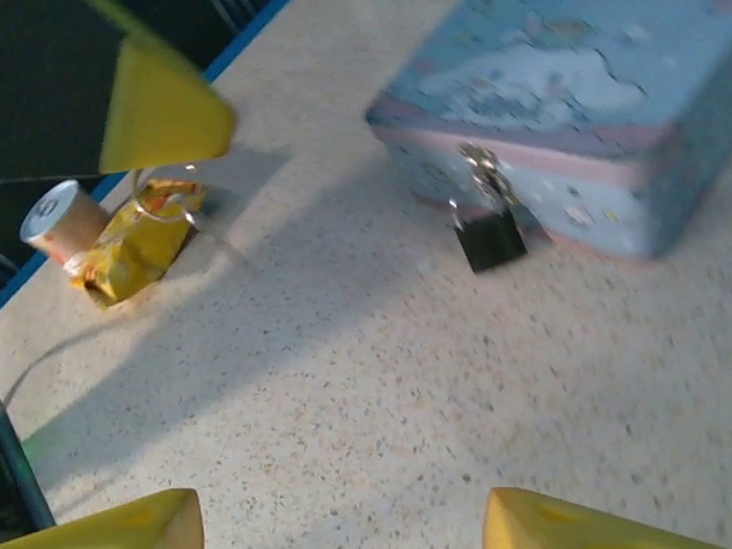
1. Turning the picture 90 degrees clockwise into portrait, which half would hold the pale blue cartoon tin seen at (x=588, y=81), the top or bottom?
bottom
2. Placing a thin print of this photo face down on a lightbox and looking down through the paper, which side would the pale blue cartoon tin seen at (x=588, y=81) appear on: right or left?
left
